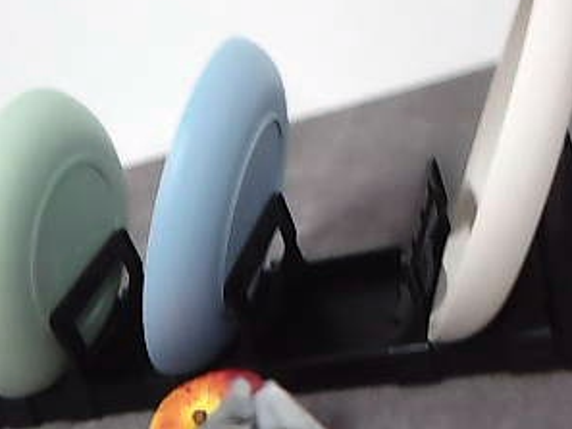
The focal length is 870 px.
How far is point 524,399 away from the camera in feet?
1.38

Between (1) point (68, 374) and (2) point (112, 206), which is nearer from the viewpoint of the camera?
(1) point (68, 374)

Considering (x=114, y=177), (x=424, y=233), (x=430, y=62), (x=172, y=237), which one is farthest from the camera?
(x=430, y=62)

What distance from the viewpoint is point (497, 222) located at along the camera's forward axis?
1.194ft

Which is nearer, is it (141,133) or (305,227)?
(305,227)

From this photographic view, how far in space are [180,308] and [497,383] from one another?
16.3cm

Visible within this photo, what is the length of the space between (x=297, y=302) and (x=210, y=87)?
19.1cm

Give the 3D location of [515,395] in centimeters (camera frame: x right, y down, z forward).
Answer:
(11.1, 8.8, 42.5)

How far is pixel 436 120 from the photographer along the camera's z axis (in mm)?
730

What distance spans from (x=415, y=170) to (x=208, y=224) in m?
0.28

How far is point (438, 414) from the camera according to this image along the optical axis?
43.3 cm

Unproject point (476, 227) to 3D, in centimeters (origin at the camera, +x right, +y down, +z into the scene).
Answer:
(8.1, 0.6, 37.1)

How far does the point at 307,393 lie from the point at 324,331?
4.9 centimetres

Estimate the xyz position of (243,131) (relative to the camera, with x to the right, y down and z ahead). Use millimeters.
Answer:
(-21, -42, 438)

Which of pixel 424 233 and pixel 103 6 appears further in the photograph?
pixel 103 6

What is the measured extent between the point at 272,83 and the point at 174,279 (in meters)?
0.13

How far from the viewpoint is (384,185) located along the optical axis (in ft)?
2.17

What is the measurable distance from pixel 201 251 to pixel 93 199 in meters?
0.15

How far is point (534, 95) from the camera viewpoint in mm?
350

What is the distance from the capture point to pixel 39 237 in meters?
0.48

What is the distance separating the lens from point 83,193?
0.54 meters

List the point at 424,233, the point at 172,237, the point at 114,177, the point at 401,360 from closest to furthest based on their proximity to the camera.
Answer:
the point at 172,237 < the point at 401,360 < the point at 424,233 < the point at 114,177

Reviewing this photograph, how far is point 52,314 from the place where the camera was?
50.8 cm
